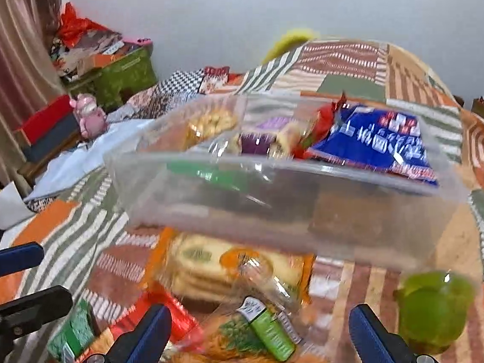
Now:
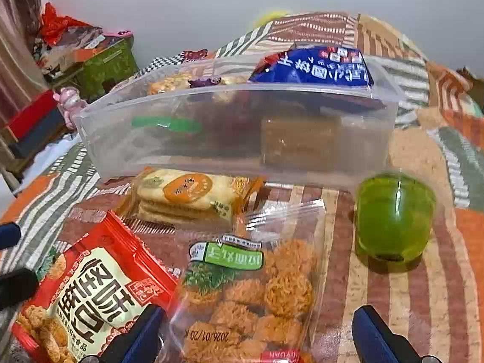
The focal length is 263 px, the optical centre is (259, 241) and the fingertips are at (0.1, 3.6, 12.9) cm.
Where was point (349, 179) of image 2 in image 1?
[396, 256]
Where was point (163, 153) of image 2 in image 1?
[200, 203]
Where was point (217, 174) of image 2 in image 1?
[268, 247]
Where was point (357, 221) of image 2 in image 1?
[401, 302]
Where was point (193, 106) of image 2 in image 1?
[245, 170]
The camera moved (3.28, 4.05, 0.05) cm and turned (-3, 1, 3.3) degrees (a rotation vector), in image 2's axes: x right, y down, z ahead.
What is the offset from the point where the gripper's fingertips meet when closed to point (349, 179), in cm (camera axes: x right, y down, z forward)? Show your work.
In image 1: (396, 256)
Lens distortion: too large to triangulate
Depth by eye ~ 16.5 cm
Right of the camera ~ 6.1 cm
Down from the camera ~ -4.1 cm
From the fingertips = (right, down, depth) - fingertips = (6.1, -4.1, 16.5) - (0.1, 3.6, 12.9) = (6.0, -7.7, 3.6) cm
Between the fingers? no
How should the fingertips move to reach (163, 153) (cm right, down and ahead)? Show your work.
In image 1: (200, 203)
Lens distortion: too large to triangulate
Depth by eye ~ 18.8 cm
Right of the camera ~ -7.5 cm
Down from the camera ~ -6.9 cm
From the fingertips = (right, down, depth) - fingertips = (-7.5, -6.9, 18.8) - (0.1, 3.6, 12.9) = (-7.6, -10.5, 5.9) cm
Between the fingers? no
